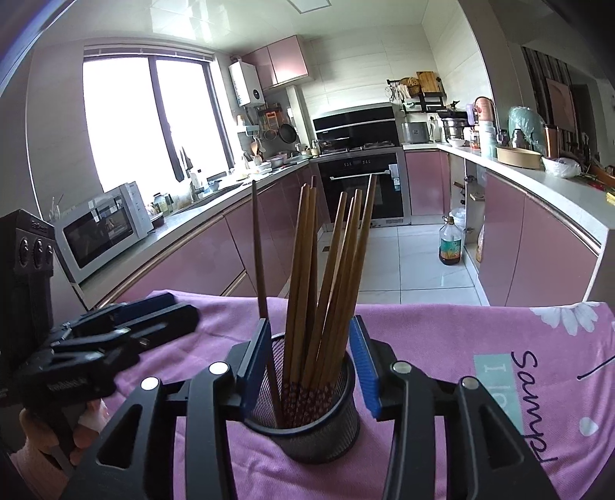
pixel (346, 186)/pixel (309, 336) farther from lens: pixel (346, 186)
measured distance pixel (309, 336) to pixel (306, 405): 5.5 centimeters
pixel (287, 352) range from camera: 16.7 centimeters
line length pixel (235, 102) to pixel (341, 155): 120.3 centimeters
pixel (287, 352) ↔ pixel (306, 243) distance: 8.1 centimeters
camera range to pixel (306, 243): 16.5 centimeters
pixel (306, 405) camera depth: 15.7 centimeters
